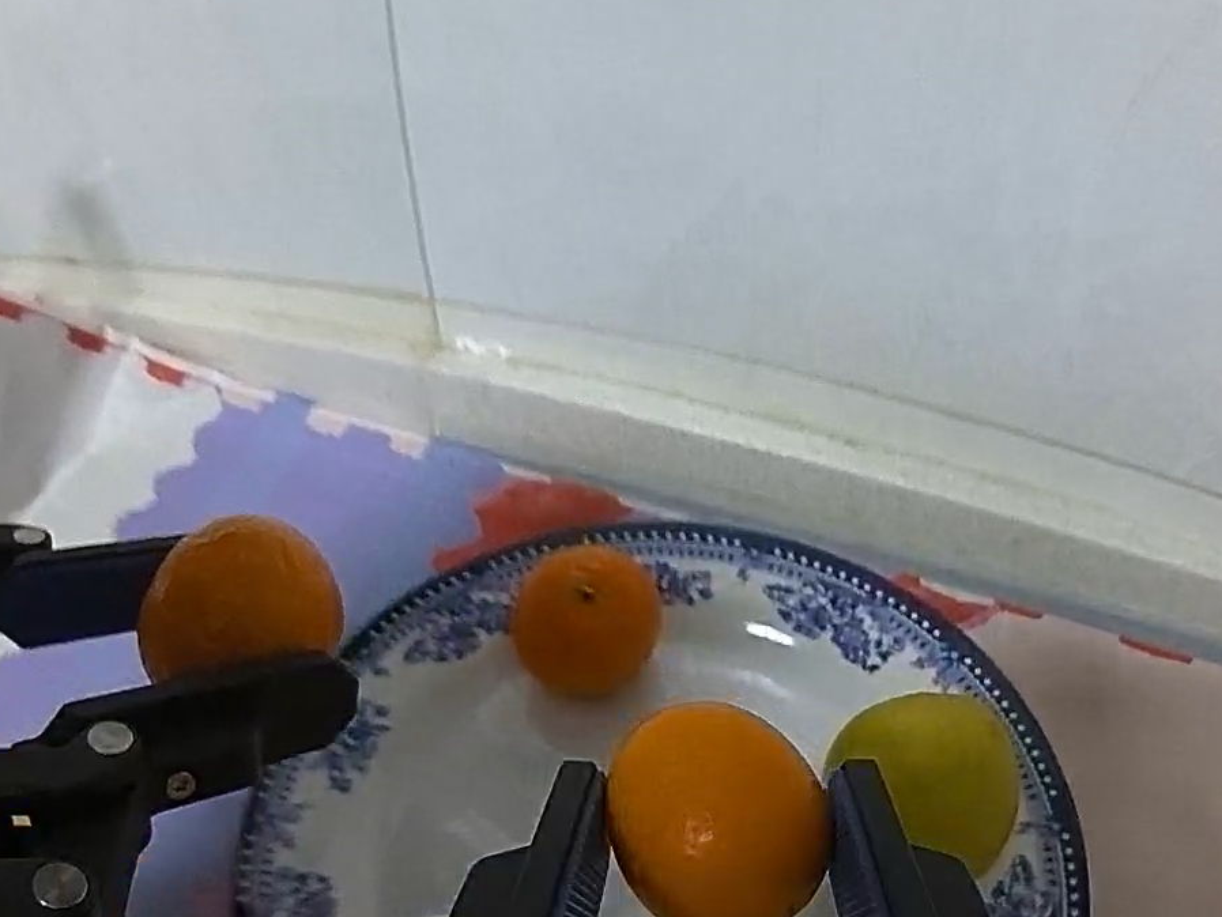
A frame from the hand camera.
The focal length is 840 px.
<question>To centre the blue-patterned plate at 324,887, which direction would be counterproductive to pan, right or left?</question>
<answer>Right</answer>
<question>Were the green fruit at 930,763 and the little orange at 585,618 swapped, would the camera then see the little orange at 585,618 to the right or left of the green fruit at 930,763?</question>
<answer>Right</answer>
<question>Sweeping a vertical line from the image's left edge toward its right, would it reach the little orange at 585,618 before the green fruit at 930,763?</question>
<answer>Yes</answer>
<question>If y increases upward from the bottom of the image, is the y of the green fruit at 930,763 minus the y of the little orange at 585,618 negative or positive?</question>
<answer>Negative</answer>
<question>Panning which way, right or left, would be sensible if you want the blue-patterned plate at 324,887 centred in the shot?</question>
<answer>Left</answer>
